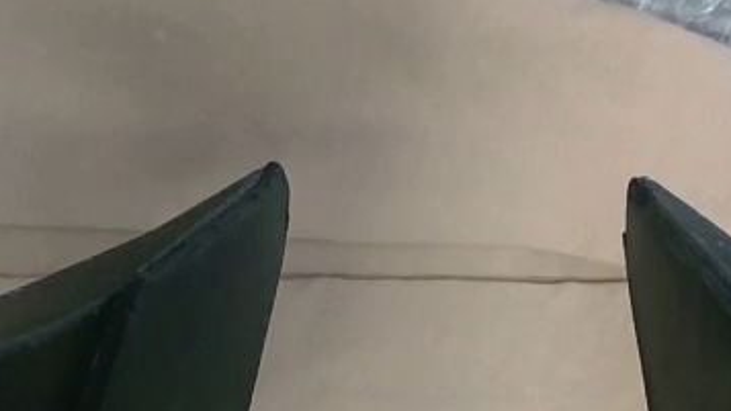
Horizontal alignment with the tan cloth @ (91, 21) requires moving which way, left or right? Tell me briefly.

The tan cloth lies to the gripper's left.

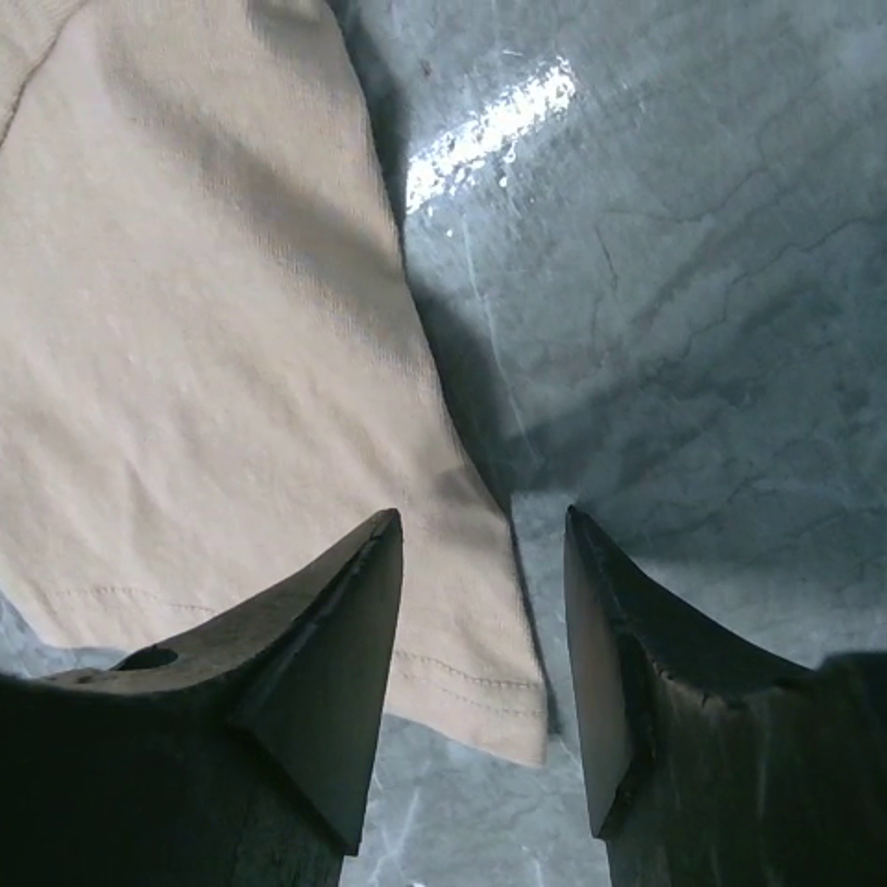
Horizontal alignment with the tan cloth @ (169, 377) requires moving which way, left or right? Tell me briefly.

The tan cloth lies to the gripper's left.

